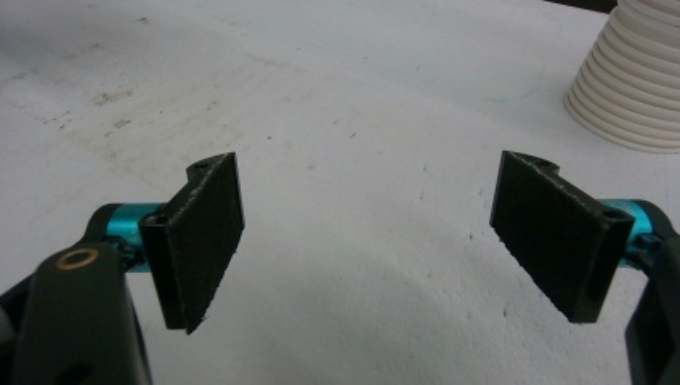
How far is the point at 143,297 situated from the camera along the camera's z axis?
116 mm

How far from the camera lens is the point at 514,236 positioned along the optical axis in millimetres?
99

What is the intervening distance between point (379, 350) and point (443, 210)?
0.223 ft

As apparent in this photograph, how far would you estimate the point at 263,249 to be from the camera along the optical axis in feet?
0.45

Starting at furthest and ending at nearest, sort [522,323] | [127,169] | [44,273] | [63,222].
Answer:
[127,169]
[63,222]
[522,323]
[44,273]

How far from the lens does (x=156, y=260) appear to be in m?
0.07

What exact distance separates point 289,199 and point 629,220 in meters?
0.12

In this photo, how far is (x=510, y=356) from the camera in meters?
0.11

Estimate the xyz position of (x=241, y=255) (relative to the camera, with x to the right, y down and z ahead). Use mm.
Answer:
(-38, 25, 137)

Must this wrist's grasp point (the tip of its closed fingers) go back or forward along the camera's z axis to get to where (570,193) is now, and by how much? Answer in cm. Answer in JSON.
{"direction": "back", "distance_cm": 3.4}

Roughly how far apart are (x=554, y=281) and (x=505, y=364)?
1.80 inches

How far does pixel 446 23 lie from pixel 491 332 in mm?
257

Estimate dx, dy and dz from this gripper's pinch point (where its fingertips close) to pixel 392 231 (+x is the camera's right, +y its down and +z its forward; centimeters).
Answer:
(1.3, 1.0, 3.4)

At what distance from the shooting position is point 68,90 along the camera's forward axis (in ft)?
0.69

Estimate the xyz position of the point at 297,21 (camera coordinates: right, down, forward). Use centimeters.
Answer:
(-3.4, -14.0, 28.5)

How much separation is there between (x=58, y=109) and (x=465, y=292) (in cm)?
23.3

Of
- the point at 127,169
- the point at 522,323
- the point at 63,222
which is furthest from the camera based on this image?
the point at 127,169

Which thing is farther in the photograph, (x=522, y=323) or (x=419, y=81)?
(x=419, y=81)

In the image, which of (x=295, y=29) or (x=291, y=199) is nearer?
(x=291, y=199)

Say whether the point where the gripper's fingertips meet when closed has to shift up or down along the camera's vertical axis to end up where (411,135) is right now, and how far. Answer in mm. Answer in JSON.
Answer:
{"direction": "up", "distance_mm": 37}

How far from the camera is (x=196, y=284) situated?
78mm

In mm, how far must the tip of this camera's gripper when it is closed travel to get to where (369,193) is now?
48

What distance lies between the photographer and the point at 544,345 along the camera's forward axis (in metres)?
0.12

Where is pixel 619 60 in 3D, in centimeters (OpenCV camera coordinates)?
(14.3, -6.7, 17.6)

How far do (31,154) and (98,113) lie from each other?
3.9cm

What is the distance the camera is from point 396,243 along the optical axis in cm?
14.3

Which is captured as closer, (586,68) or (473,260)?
(473,260)
